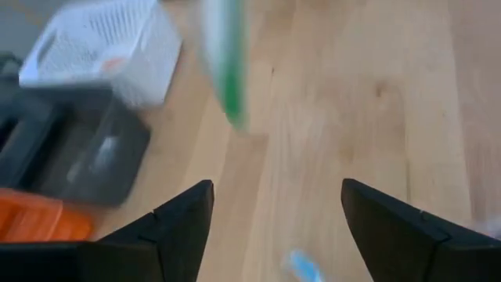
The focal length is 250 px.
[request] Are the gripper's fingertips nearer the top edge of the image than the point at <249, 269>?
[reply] Yes.
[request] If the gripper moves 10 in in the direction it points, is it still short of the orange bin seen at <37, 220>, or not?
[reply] no
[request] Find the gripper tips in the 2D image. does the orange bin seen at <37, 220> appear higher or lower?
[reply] In the 2D image, the orange bin seen at <37, 220> appears lower than the gripper tips.
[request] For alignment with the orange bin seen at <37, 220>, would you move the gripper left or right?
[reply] Going by the photo, left.
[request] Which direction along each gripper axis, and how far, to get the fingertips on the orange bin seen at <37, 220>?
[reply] It's 11.8 in to the left, 6.2 in down and 7.3 in forward in the gripper's frame.
